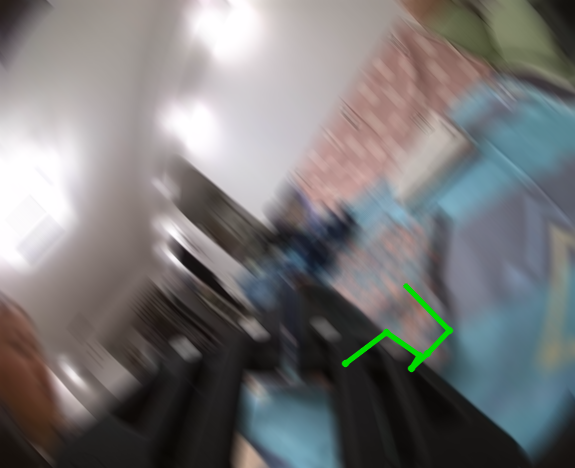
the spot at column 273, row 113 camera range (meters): 1.57
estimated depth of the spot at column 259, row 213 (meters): 2.27
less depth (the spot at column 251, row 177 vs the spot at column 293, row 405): spot at column 293, row 405
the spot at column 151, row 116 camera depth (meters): 1.96
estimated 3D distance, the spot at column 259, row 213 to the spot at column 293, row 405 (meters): 2.06
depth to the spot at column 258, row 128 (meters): 1.71
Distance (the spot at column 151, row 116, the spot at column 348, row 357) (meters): 2.83
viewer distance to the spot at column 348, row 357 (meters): 0.06
